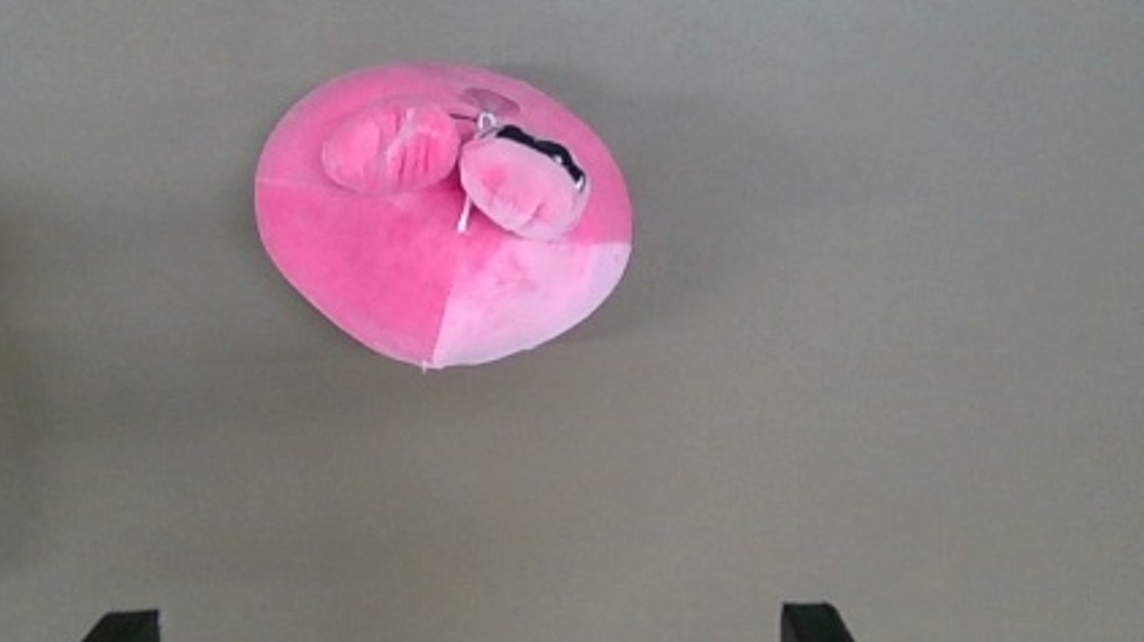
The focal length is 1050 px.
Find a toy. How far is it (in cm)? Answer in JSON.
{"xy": [443, 207], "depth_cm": 45.4}
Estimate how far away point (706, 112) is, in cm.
59.0
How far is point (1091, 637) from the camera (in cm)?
64.5
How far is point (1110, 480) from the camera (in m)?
0.627
